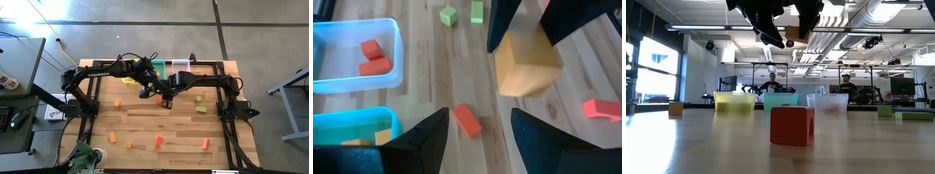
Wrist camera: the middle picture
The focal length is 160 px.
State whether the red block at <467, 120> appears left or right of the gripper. left
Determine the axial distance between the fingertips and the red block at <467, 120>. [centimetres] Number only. 15.4
